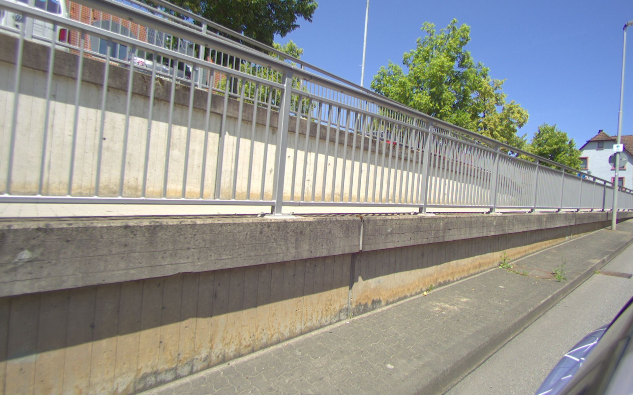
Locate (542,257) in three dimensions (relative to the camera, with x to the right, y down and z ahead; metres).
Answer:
(4.79, 1.28, 6.83)

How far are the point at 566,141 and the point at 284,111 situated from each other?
4272 cm

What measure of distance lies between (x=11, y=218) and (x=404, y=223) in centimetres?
341

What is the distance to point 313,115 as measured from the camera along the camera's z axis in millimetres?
3081

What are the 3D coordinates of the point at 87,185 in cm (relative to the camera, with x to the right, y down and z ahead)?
(-337, -12, 490)

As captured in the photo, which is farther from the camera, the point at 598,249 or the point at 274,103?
the point at 598,249

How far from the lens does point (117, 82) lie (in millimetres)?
2005

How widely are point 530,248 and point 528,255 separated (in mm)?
285

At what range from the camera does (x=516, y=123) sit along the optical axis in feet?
84.7

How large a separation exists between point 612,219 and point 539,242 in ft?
34.0

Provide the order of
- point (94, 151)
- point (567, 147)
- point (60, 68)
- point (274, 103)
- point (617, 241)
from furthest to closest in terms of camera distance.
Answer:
1. point (567, 147)
2. point (617, 241)
3. point (94, 151)
4. point (274, 103)
5. point (60, 68)

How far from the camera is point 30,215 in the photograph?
207cm

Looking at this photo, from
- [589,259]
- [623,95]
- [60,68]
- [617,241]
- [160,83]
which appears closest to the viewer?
[60,68]

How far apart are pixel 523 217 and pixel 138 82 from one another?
7030 mm

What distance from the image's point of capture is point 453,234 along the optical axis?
15.2 ft

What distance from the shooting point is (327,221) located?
305 centimetres

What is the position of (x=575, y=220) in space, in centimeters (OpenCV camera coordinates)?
(763, 74, 947)

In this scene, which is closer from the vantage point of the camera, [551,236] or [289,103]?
[289,103]

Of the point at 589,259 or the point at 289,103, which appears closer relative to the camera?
the point at 289,103

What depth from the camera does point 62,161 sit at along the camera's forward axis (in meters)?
4.71

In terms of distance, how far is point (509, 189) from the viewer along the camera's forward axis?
6.50 metres

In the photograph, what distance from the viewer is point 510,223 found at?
6.12 m

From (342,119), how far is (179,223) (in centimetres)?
187
